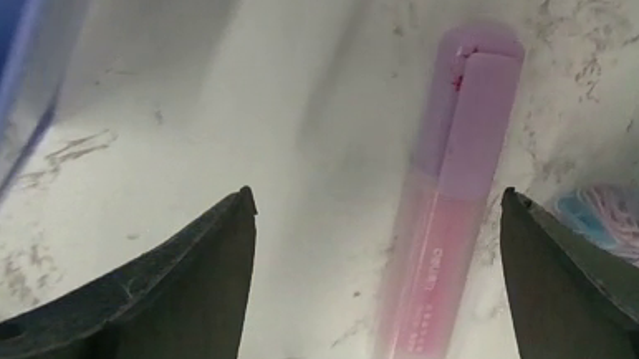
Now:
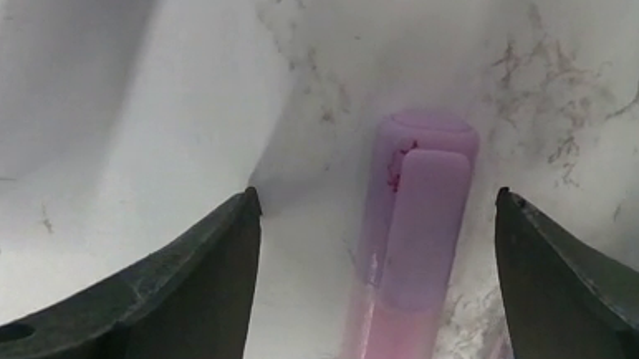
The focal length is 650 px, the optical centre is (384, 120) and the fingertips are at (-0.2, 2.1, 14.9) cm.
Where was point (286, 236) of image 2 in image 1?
[355, 135]
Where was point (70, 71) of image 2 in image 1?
out of view
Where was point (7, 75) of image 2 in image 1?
out of view
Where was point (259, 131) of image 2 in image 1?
[341, 40]
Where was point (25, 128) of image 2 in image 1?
[147, 31]
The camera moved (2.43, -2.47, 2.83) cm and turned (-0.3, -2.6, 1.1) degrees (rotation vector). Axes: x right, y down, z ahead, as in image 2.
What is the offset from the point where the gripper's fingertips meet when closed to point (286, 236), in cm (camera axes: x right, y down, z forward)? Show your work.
In image 1: (355, 135)
Lens distortion: small
Corrected for the turn = (355, 135) rotated by (0.3, 2.6, -1.1) degrees = (385, 132)
Shift in y = 132 - 236 = -104 px
Pixels from centre = 132 - 120 = 12 px
Depth = (focal length × move down - pixels from centre × move ahead) / shift = (650 × (-2.47) - 12 × 2.83) / (-104) = (-1605.5 - 33.96) / (-104) = -1639.46 / (-104) = 15.8 cm
Right of the camera = (x - centre x) × depth / focal length = (286 - 384) × 15.8 / 650 = -2.4 cm
Down from the camera = (y - centre y) × depth / focal length = (236 - 120) × 15.8 / 650 = 2.8 cm
Offset = (right, down, depth) - fingertips = (-2.4, 2.8, 15.8) - (-0.2, 2.1, 14.9) = (-2.2, 0.7, 0.9) cm
Is that point where the fingertips would close? maybe
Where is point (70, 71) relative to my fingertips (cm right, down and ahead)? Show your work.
In image 1: out of view, so can't triangulate
Depth by eye ≈ 13.6 cm
Right of the camera = (x - centre x) × depth / focal length = (70 - 384) × 13.6 / 650 = -6.6 cm
Down from the camera = (y - centre y) × depth / focal length = (71 - 120) × 13.6 / 650 = -1.0 cm
Offset = (right, down, depth) - fingertips = (-6.6, -1.0, 13.6) - (-0.2, 2.1, 14.9) = (-6.4, -3.1, -1.3) cm
Is that point where the fingertips would close? no
